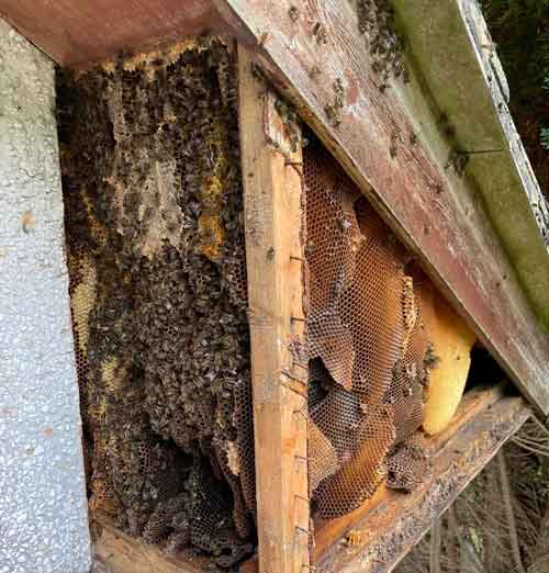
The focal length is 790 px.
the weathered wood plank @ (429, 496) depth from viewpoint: 42.0 inches
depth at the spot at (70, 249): 36.3 inches
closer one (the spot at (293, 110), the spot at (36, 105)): the spot at (293, 110)
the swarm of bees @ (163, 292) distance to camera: 32.9 inches
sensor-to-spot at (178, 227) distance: 32.1 inches
